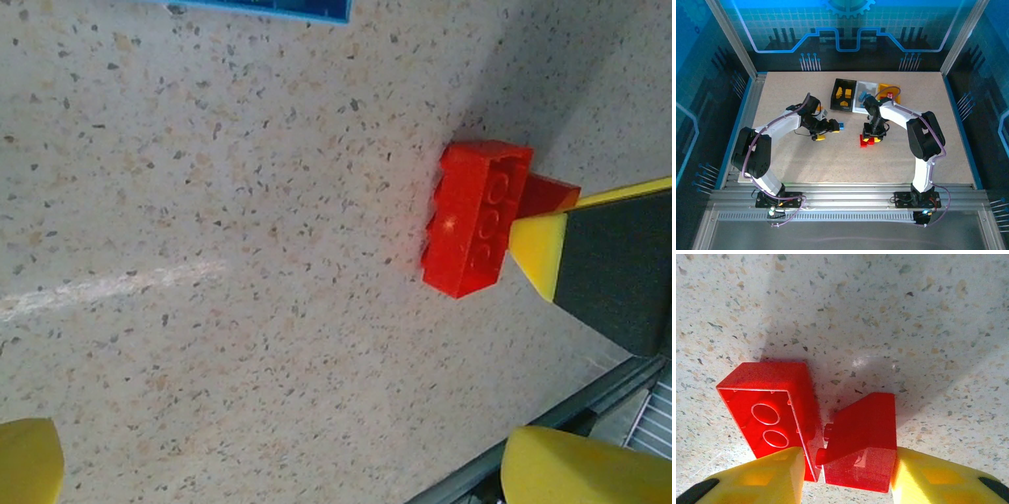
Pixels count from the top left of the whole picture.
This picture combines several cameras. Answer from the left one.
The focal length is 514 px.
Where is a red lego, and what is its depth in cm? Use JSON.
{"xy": [479, 218], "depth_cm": 20.8}
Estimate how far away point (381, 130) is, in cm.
19.0
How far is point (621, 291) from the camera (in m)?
0.178
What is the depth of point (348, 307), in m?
0.220
